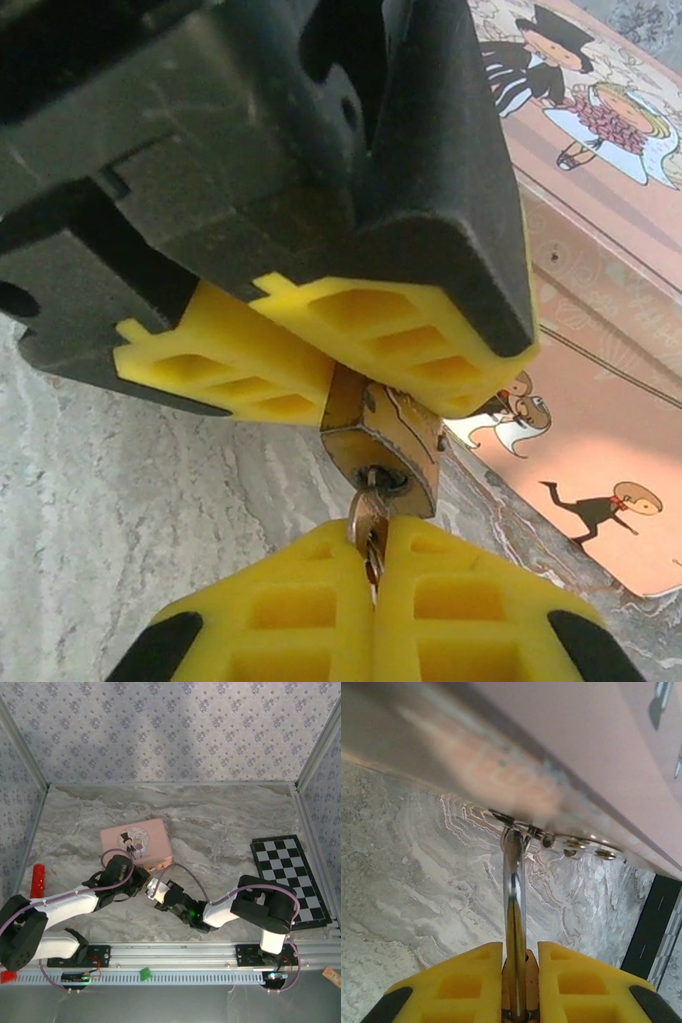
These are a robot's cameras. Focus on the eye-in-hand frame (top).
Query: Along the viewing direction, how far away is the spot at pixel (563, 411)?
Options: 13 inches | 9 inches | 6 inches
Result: 6 inches
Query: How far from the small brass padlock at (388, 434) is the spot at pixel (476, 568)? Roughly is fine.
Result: 1 inch.
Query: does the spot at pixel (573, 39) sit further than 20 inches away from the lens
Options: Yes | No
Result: No
